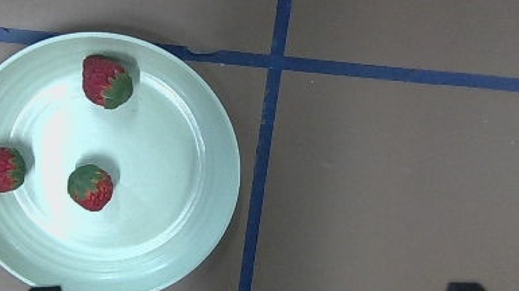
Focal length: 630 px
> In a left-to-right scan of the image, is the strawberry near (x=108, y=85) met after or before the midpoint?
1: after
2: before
2
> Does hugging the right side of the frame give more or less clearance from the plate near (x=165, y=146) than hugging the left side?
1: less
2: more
2
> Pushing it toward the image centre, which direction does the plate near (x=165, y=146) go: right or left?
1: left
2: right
2
